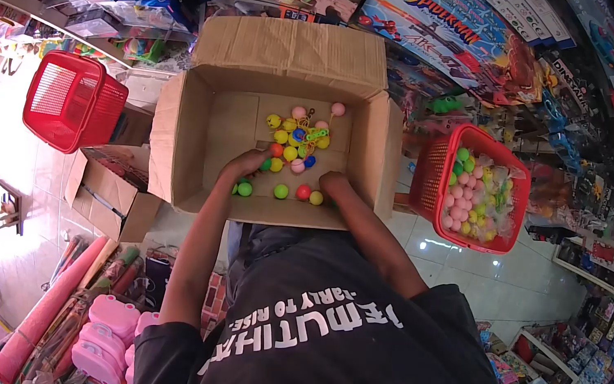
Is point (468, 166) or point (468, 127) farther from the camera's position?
point (468, 166)

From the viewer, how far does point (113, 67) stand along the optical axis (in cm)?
104.4

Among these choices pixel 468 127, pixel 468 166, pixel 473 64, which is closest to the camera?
pixel 473 64

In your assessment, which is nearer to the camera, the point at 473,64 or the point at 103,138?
the point at 473,64

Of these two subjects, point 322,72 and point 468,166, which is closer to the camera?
point 322,72

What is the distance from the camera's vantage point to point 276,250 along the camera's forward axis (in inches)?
16.73

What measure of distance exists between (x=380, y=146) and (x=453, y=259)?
1.602 m

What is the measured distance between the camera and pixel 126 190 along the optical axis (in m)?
0.891

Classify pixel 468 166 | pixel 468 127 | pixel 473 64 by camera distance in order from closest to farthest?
pixel 473 64 < pixel 468 127 < pixel 468 166

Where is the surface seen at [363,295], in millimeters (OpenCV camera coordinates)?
(66, 116, 264)

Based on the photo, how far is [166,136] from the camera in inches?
17.04

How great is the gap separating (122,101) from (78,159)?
1.730 ft

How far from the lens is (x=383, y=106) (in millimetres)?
482

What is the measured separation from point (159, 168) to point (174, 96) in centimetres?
15.4

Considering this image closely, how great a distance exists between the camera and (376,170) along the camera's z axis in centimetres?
50.6

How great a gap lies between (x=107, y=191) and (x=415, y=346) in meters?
1.238

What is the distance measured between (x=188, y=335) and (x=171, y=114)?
1.284 feet

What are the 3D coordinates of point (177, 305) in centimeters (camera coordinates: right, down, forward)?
(-16.4, 14.6, 27.0)

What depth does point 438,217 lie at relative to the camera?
0.534m

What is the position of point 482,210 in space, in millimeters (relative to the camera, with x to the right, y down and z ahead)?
(524, 46, 618)

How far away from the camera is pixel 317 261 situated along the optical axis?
337mm

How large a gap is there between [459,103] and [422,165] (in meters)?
0.310

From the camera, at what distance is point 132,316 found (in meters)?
0.773
